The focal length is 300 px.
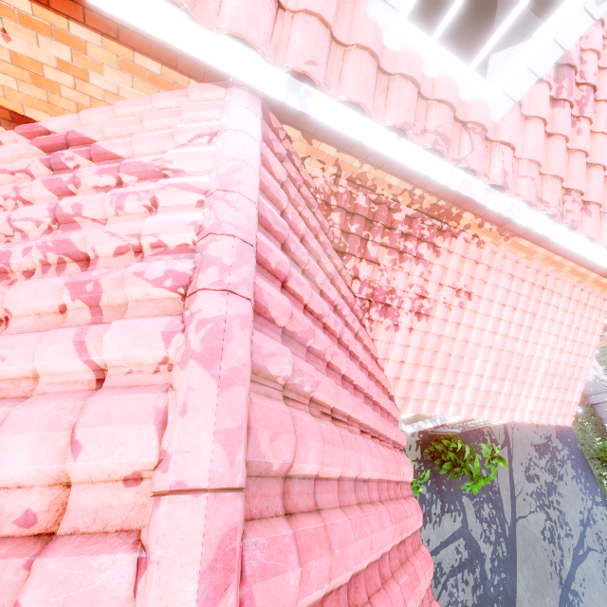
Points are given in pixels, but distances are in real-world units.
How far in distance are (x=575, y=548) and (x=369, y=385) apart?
1232cm

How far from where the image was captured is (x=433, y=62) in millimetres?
2975

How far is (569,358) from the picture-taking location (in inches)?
270

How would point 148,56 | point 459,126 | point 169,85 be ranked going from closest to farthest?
point 148,56, point 169,85, point 459,126

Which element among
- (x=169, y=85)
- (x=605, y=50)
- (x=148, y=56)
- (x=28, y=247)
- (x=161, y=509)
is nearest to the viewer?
(x=161, y=509)

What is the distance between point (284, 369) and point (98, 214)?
1725 millimetres

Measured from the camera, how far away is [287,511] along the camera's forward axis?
158 cm

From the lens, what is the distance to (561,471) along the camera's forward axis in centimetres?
1147

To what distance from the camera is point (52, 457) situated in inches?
49.1

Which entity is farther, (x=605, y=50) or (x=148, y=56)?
(x=605, y=50)

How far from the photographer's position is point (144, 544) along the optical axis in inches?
40.9

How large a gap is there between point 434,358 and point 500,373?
1.75 metres

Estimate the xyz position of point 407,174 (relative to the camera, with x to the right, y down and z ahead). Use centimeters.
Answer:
(139, -172, 405)

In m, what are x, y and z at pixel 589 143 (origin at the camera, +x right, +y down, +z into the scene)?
(3.92, -2.19, 4.16)

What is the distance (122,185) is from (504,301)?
614cm

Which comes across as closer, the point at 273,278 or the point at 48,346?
the point at 48,346

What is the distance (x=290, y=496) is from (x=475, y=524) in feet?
32.8

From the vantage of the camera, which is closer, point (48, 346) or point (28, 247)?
point (48, 346)

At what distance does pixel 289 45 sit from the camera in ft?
7.99

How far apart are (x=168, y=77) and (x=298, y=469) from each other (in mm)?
3657

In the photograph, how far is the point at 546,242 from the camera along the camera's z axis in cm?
532

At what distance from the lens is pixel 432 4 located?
9.82 metres

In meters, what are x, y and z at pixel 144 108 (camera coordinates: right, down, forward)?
(-1.55, -1.90, 2.96)
